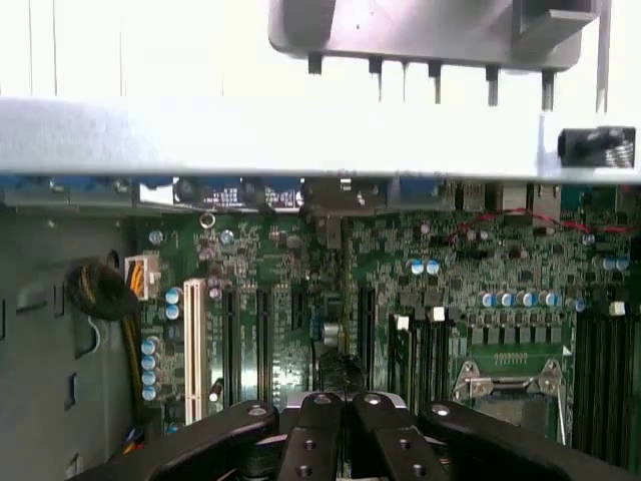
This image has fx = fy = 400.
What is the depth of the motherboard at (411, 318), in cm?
24.9
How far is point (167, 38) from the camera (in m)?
0.244
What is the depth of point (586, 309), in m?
0.251
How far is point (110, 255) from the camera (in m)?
0.217
